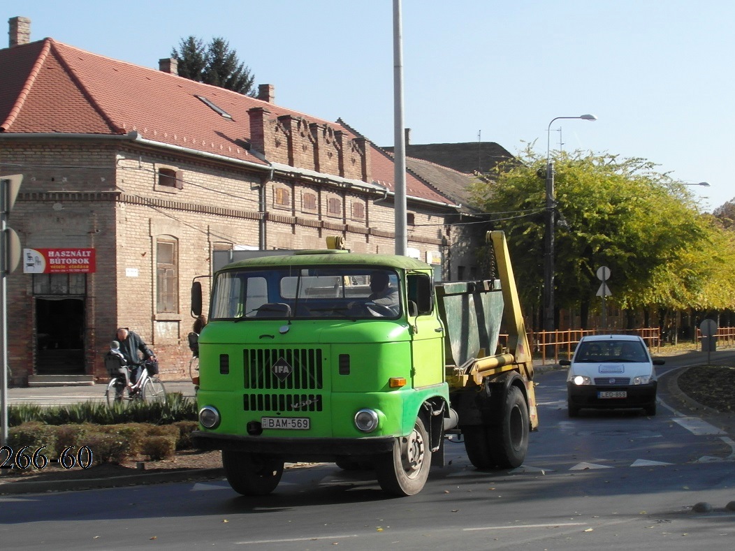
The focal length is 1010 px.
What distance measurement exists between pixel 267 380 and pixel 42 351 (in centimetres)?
1901

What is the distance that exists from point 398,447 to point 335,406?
27.6 inches

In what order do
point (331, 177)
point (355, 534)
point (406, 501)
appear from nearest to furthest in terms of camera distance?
point (355, 534) → point (406, 501) → point (331, 177)

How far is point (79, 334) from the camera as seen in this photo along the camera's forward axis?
88.4 feet

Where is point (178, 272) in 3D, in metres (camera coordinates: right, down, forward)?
(-5.39, -0.10, 28.90)

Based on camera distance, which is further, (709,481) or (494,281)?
(494,281)

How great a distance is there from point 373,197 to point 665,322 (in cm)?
3061

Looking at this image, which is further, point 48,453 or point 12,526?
point 48,453

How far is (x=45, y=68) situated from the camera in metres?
29.3

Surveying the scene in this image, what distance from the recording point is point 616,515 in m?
8.55

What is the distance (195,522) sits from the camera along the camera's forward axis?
8.59 m

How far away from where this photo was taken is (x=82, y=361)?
26.9 meters

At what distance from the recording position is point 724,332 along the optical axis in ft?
218

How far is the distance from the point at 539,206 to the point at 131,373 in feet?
95.4

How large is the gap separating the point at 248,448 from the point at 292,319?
1.25m

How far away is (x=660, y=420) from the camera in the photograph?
17924 mm

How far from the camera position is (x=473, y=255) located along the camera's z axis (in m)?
48.2

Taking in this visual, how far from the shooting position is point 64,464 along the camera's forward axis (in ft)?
36.7

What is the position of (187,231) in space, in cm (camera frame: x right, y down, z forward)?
(-519, -127, 2922)

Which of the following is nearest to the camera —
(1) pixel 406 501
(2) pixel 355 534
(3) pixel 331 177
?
(2) pixel 355 534

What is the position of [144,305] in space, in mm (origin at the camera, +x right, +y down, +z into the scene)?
(-6063, 818, 27592)

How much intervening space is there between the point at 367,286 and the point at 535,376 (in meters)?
22.3
